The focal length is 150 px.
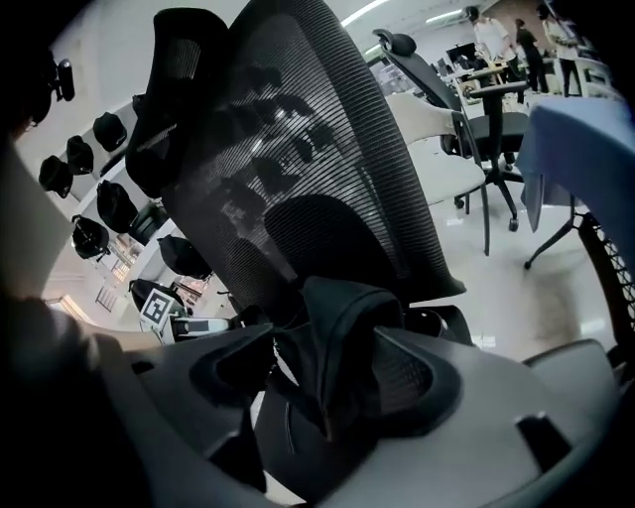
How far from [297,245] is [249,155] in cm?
13.5

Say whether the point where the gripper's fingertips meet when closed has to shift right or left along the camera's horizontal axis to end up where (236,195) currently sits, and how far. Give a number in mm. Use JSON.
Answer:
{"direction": "left", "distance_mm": 120}

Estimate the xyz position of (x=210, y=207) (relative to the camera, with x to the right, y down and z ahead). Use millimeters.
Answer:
(-203, -82, 234)

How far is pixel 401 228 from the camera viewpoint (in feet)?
0.445

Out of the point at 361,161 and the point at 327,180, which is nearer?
the point at 361,161

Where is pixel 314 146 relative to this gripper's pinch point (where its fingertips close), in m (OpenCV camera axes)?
(0.000, -0.160, 0.026)

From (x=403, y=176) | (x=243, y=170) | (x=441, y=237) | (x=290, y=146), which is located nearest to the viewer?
(x=403, y=176)

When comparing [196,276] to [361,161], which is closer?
[361,161]

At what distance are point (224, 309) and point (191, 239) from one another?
45.5 cm

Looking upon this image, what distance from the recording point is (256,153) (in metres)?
0.157

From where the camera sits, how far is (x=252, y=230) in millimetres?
219

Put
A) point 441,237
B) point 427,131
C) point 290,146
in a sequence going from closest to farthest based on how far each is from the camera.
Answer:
1. point 290,146
2. point 427,131
3. point 441,237

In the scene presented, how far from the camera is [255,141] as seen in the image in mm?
149

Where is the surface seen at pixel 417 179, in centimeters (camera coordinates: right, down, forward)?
(8.3, -6.3, 10.9)

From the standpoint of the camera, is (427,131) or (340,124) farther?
(427,131)

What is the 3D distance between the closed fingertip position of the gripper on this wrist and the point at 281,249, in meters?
0.131

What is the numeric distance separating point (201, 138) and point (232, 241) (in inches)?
7.42

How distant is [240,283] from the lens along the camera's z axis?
0.998 feet

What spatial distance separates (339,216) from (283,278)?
0.142 meters

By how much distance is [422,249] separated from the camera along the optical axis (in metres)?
0.138

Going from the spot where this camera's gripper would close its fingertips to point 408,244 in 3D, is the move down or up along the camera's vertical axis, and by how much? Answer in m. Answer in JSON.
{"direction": "up", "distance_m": 0.061}

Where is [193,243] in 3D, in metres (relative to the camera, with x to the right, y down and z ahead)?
(-0.324, -0.022, 0.313)

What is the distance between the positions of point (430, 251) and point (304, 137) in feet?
0.577

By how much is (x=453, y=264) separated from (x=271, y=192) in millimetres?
881

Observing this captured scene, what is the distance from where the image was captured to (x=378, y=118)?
0.094 metres

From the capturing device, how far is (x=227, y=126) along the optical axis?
0.149 metres

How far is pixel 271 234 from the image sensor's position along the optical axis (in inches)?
8.14
